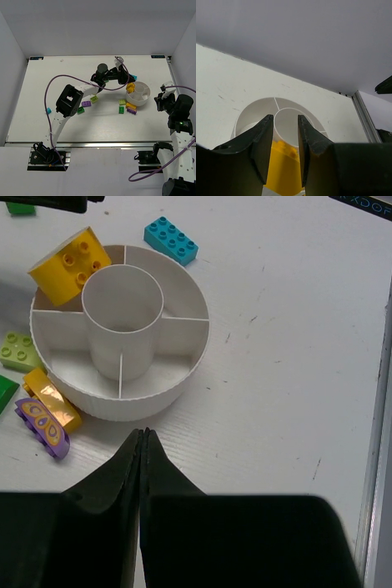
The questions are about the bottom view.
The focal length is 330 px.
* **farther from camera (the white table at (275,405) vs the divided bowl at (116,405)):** The white table.
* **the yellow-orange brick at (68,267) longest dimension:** 5.8 cm.
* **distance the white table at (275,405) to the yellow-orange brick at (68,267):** 25.3 cm.
